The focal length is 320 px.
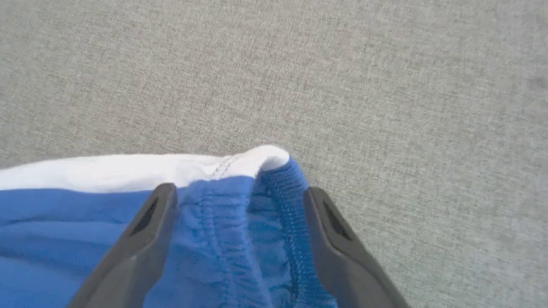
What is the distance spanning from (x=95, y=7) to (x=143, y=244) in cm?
15.8

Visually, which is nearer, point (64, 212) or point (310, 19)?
point (64, 212)

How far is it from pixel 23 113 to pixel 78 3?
2.81 inches

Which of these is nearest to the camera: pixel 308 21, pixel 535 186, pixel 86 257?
pixel 86 257

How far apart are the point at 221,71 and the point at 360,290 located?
4.59 inches

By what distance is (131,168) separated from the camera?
0.123m

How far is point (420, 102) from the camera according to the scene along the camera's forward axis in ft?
0.489

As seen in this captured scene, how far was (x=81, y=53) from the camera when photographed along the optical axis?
160 mm

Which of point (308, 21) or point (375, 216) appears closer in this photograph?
point (375, 216)

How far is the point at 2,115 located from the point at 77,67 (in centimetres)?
4.8

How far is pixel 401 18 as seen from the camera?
0.164 meters

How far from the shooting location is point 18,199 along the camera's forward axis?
12.2 centimetres

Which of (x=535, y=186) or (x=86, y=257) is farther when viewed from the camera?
(x=535, y=186)

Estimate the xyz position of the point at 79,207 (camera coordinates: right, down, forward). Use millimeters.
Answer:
(-80, 22, 121)

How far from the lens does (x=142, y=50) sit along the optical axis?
0.160 meters

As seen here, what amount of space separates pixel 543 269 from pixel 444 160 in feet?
0.170

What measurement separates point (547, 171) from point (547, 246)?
0.030m

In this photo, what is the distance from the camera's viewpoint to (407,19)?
164 millimetres

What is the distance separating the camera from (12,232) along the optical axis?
0.119 meters

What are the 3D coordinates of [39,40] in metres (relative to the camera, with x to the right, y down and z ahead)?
(-0.132, -0.065, 0.164)

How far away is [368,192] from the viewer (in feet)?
0.449

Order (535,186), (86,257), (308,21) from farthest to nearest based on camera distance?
(308,21) > (535,186) > (86,257)

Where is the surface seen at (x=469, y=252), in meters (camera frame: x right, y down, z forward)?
(0.073, 0.037, 0.130)
